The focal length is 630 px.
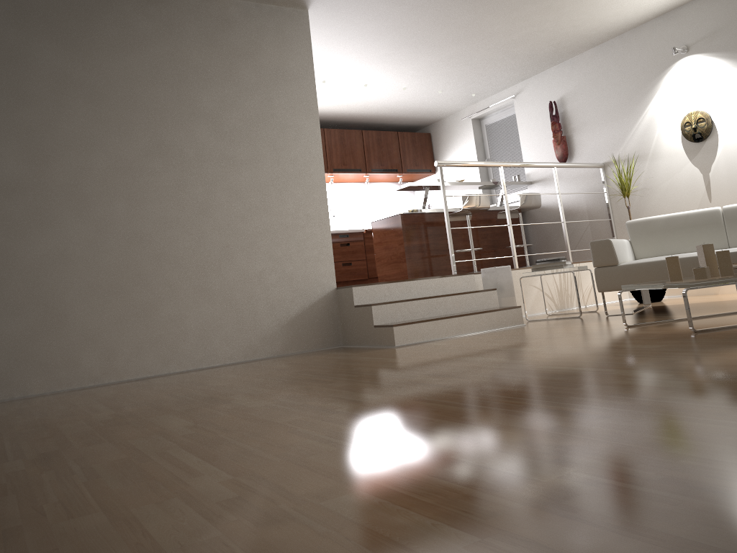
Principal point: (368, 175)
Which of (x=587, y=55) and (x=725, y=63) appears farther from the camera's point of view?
(x=587, y=55)

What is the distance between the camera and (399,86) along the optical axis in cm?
769

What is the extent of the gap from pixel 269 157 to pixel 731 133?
4.22 meters

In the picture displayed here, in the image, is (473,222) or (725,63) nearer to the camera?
(725,63)

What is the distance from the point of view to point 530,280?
6.04 m

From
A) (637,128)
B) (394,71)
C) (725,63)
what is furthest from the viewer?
(394,71)

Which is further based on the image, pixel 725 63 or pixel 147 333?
pixel 725 63

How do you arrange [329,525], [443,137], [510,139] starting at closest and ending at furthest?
[329,525], [510,139], [443,137]

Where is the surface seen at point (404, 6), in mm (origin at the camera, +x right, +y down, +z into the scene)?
(318, -1484, 5522)

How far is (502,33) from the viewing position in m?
6.39

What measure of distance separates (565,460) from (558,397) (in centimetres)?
69

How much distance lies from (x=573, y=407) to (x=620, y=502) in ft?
2.54

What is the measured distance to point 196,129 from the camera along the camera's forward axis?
4.65 m

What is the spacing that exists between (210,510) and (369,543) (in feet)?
1.32

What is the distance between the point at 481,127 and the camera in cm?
894

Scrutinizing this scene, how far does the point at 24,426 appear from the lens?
2.60 meters

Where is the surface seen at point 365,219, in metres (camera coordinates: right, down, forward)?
(-0.04, 0.66, 9.49)

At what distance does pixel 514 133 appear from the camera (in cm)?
836

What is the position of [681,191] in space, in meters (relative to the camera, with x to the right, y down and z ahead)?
(3.09, 0.16, 6.21)

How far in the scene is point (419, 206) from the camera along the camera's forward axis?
9940 mm

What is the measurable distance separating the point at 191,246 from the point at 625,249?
3.35m

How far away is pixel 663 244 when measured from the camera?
16.8 ft

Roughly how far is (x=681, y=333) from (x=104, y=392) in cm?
313
